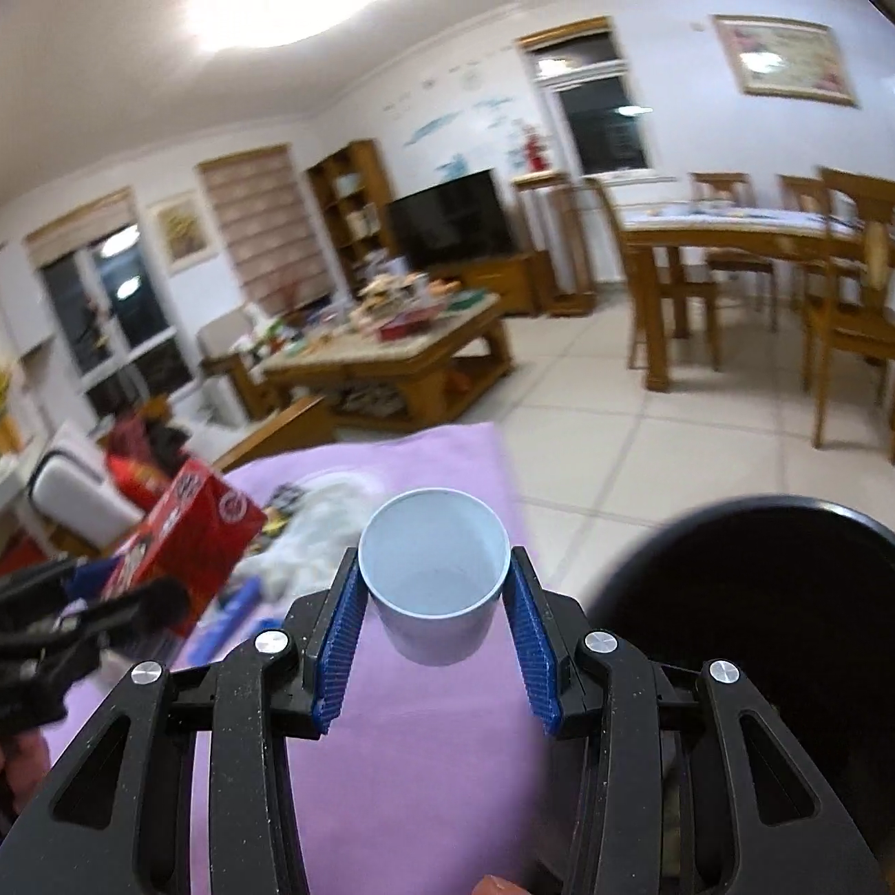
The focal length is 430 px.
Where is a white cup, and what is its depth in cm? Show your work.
Pixel: (433, 551)
Opposite edges: (407, 492), (476, 649)
Size in pixels = √((476 − 407)² + (649 − 492)²) = 171 px
Physical size ≈ 5.3 cm
Depth = focal length × physical size / size in pixels = 430 × 5.3 / 171 = 13.3 cm
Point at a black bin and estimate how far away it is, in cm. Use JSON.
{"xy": [777, 582], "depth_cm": 23.2}
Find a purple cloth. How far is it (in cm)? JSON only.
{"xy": [421, 790], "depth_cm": 17.1}
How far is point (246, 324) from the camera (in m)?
3.35
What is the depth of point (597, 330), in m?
2.60
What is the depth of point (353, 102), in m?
3.18
